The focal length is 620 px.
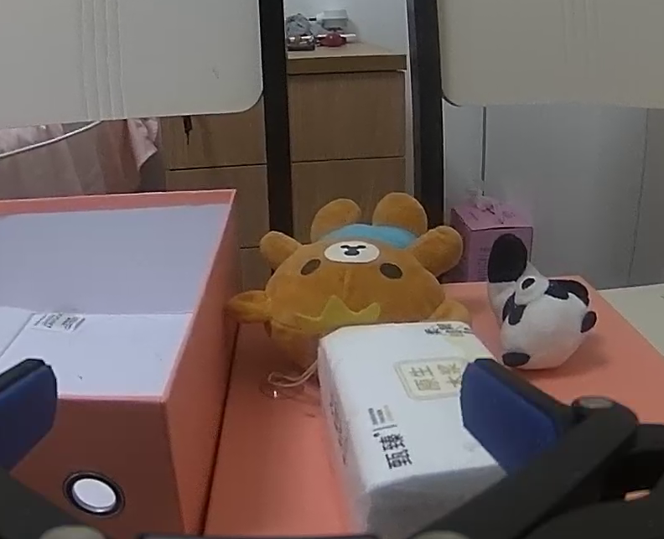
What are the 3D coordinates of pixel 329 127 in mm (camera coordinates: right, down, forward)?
(-2, -229, 1002)

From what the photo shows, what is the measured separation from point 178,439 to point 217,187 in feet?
2.616

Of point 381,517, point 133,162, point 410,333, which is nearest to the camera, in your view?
point 381,517

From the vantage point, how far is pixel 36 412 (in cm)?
11.2

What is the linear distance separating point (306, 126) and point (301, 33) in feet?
1.294

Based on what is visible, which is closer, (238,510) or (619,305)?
(238,510)

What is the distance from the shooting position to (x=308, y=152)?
101.4 centimetres

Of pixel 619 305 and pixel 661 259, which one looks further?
pixel 661 259

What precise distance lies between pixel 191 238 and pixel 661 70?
48.4cm

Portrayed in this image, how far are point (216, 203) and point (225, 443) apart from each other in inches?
9.59

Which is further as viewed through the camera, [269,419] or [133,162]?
[133,162]

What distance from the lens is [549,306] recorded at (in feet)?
1.244

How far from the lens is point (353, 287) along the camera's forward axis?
0.365 m

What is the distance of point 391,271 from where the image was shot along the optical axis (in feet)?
1.245

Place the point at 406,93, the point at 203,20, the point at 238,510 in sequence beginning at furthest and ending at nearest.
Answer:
the point at 406,93 → the point at 203,20 → the point at 238,510

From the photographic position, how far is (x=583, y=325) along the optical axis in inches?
15.00

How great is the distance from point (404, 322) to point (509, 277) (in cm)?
11.4

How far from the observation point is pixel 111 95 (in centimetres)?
53.3

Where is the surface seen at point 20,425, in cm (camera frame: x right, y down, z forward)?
(-5.8, 3.1, 10.6)

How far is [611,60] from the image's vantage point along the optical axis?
1.761 ft

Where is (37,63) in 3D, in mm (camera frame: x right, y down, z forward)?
(-276, -193, 522)

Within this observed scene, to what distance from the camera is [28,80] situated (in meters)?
0.526

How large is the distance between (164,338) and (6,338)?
0.150m
